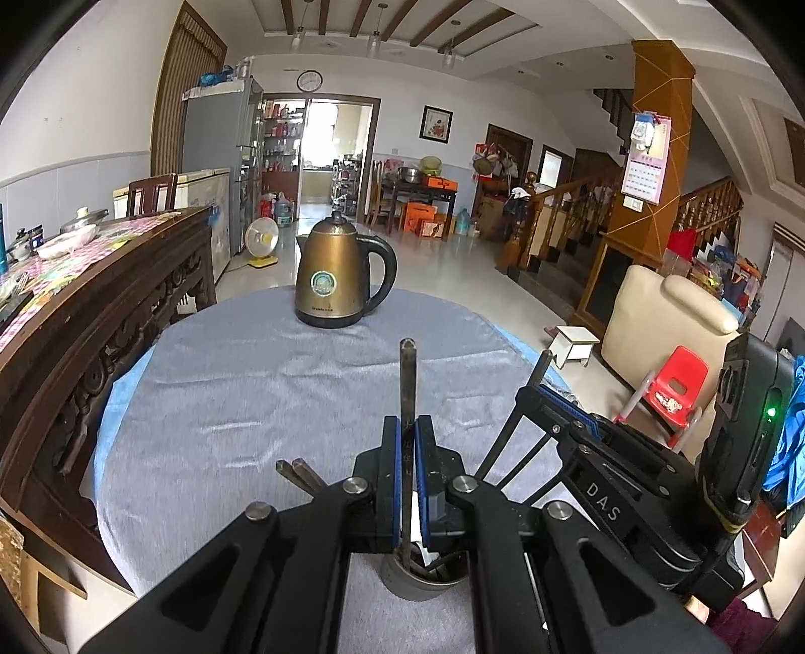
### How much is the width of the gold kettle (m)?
0.199 m

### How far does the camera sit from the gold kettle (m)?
0.576 m

